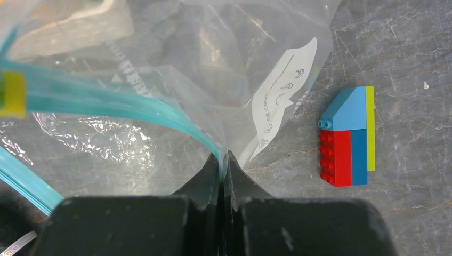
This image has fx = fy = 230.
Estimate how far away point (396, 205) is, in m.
0.296
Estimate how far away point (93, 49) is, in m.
0.262
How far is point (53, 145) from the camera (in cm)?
27.4
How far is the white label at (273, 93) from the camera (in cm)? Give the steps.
True span ~ 4.5 cm
Edges: (260, 86), (292, 103)
Span in the image = sqrt((292 - 260)**2 + (103 - 86)**2) = 36 px
Depth = focal length * true span / span in the image = 230 * 4.5 / 36 = 28.8 cm
